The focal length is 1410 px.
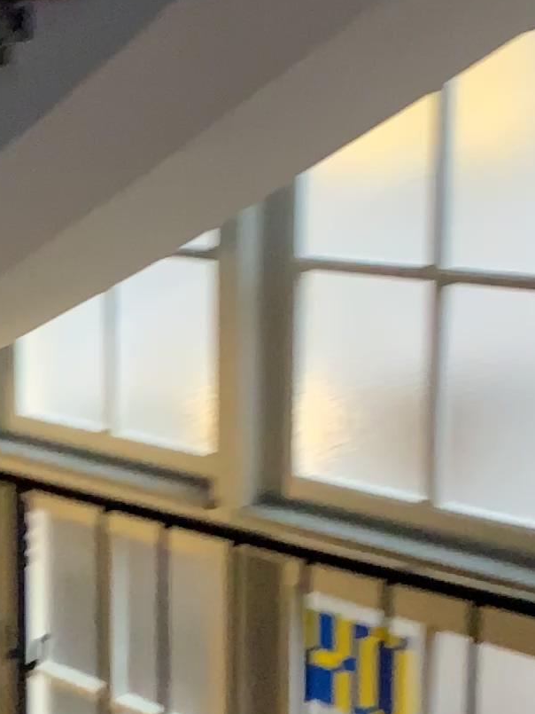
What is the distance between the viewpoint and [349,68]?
360 centimetres

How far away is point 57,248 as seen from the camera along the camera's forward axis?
4228 millimetres

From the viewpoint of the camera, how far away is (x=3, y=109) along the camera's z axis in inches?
140

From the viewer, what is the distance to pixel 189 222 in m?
4.48

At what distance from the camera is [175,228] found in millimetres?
4503
